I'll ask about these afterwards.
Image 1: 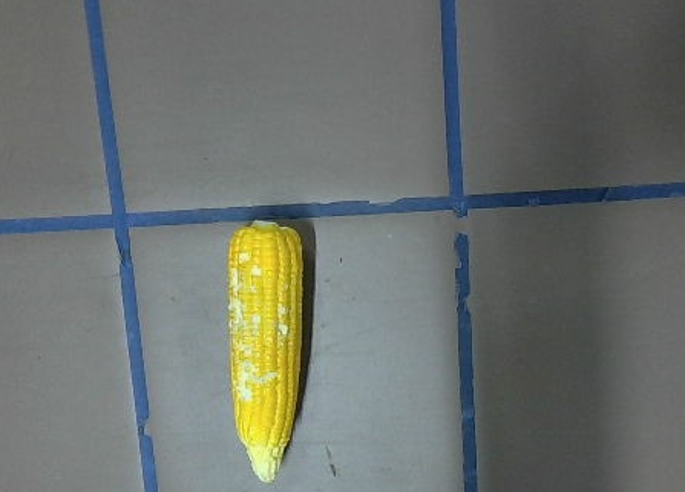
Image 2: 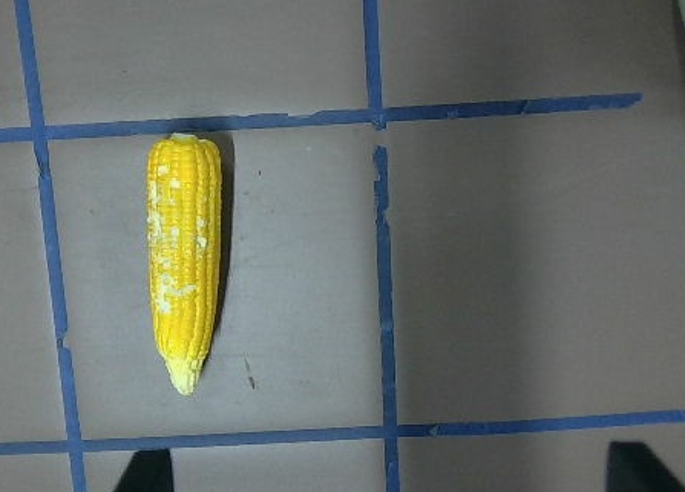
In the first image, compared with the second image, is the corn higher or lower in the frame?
lower
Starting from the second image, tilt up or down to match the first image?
up
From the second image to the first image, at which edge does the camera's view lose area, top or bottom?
bottom
